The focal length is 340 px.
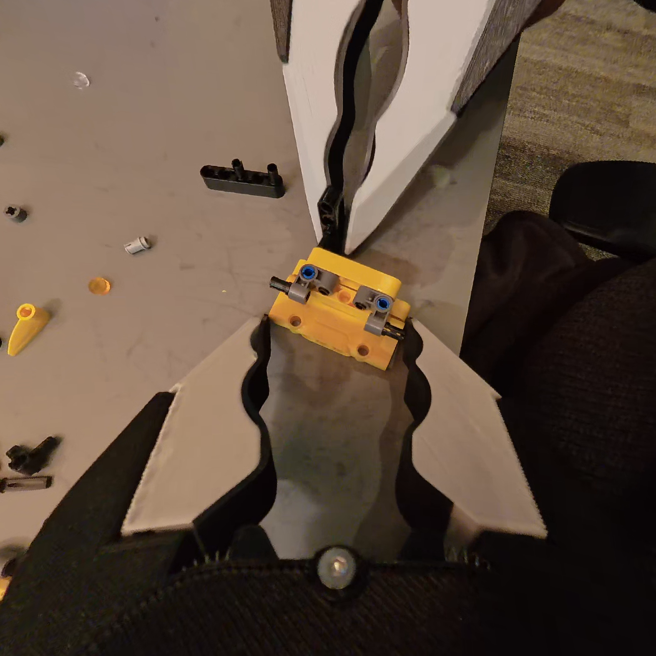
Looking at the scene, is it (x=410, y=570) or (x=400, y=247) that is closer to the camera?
(x=410, y=570)

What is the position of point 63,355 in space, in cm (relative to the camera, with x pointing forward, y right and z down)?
(15.1, -11.4, 1.3)

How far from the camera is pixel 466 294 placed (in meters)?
0.158

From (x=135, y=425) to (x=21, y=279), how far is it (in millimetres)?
130

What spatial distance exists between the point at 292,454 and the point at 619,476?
0.137 metres

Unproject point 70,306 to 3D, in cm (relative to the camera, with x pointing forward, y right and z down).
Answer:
(15.8, -11.5, -0.8)

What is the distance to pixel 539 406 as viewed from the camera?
0.168 m

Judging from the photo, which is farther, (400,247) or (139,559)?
(400,247)

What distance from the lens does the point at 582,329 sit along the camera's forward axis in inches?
7.16

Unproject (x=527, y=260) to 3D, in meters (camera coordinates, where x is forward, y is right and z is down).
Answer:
(0.262, 0.158, -0.051)

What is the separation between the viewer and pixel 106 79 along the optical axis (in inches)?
7.71

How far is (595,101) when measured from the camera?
1.142m

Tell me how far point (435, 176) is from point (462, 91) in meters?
0.065

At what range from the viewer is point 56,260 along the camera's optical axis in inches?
6.50

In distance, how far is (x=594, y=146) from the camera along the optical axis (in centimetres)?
109.3

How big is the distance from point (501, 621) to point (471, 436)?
0.127ft

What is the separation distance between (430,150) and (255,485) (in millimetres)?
126

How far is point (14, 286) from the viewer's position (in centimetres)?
16.1

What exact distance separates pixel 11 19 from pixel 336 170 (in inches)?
8.39

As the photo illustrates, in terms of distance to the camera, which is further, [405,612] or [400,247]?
[400,247]

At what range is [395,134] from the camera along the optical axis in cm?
12.6
